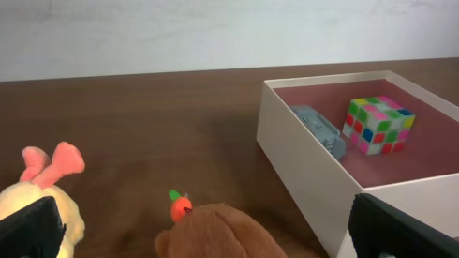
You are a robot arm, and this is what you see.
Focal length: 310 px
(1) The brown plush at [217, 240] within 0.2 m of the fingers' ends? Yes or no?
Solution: Yes.
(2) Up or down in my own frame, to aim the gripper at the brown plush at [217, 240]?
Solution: Down.
